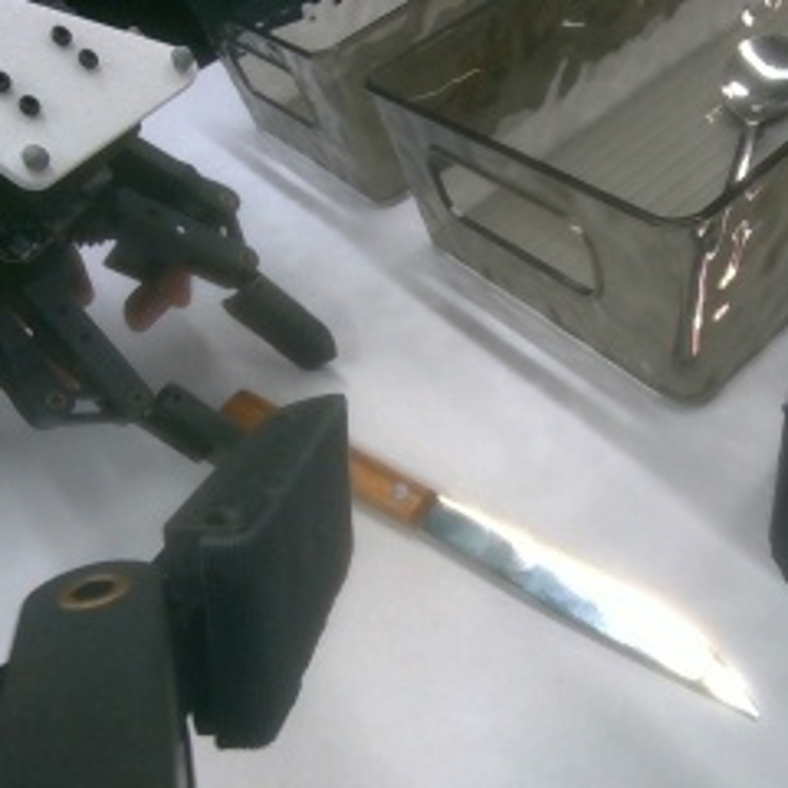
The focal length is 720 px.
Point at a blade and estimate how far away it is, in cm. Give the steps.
Pixel: (592, 602)
Endpoints: (427, 513), (744, 679)
Span in pixels = √((744 - 427)² + (679 - 513)²) = 358 px
True span ≈ 10.3 cm
Depth = focal length × true span / span in pixels = 720 × 10.3 / 358 = 20.7 cm
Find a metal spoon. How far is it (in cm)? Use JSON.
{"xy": [766, 73], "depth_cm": 30.0}
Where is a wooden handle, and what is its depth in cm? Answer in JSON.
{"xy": [389, 490], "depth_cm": 23.2}
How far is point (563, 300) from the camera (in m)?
0.245
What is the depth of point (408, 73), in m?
0.268
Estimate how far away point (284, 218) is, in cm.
35.7
